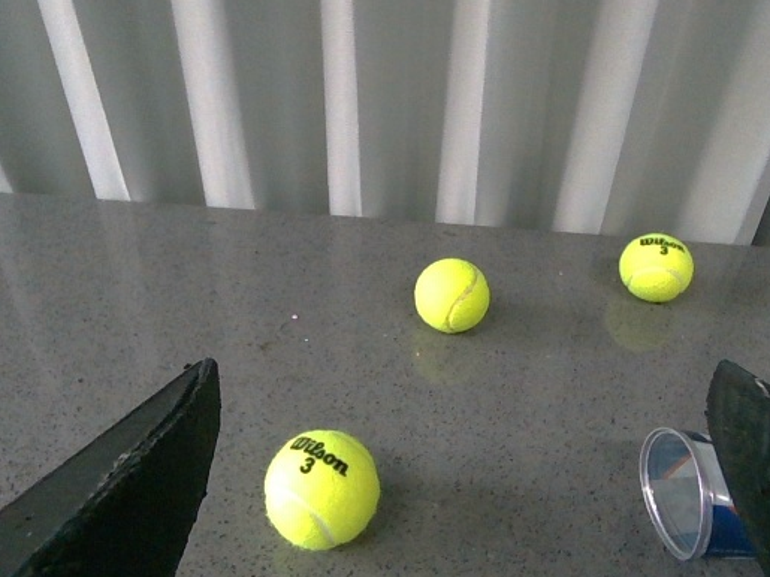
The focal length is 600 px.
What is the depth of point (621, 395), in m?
0.485
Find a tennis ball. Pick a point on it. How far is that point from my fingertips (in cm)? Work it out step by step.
Where the fingertips would meet: pixel (456, 385), depth ≈ 10.2 cm
Tennis ball: pixel (320, 479), depth ≈ 33.2 cm
Ahead = object depth - fingertip depth = 33.2 - 10.2 = 23.0 cm
Right of the fingertips ≈ -5.6 cm
Down from the fingertips ≈ 10.1 cm
Total distance = √(ahead² + right² + down²) = √(23.0² + (-5.6)² + 10.1²) = 25.7 cm
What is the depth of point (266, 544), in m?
0.357
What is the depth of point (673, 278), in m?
0.578
